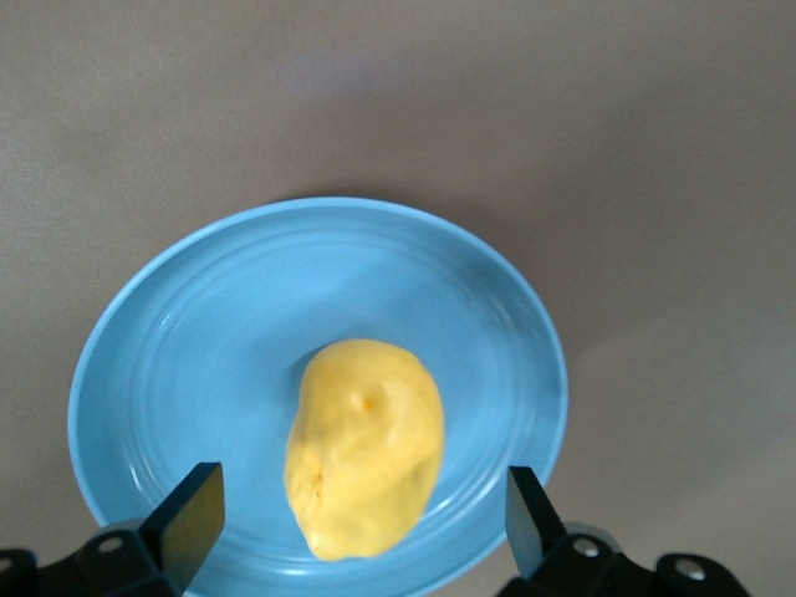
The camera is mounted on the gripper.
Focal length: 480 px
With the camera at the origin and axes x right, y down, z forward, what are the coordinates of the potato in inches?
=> -0.5, 2.2, 7.0
